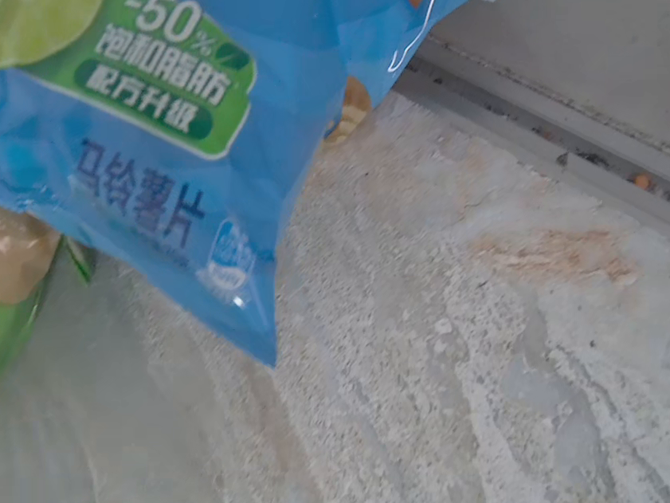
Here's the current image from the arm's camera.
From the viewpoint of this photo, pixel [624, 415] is 7.6 inches away.
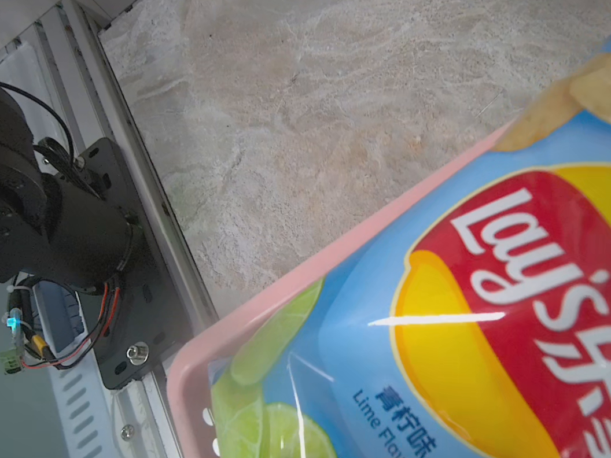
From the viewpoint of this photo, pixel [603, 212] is 2.8 inches away.
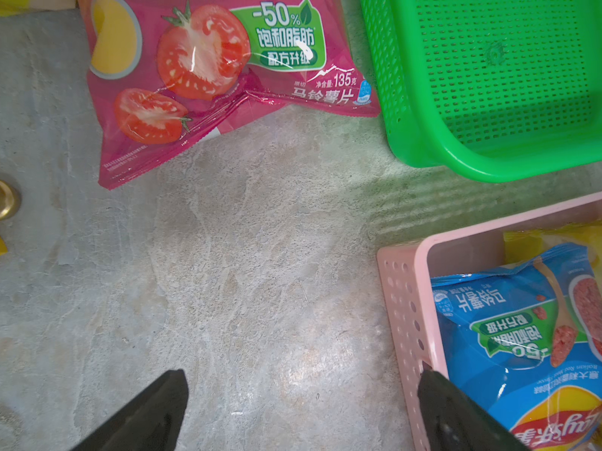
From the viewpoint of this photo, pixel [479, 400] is 7.3 inches away.
